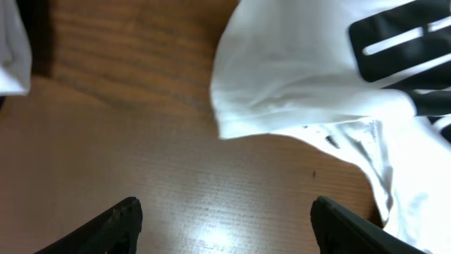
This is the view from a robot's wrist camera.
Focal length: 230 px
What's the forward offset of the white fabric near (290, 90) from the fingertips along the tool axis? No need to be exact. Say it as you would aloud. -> eleven centimetres
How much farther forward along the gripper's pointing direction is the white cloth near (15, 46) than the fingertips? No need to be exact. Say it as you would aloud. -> nine centimetres
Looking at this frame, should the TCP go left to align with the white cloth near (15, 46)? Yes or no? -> yes
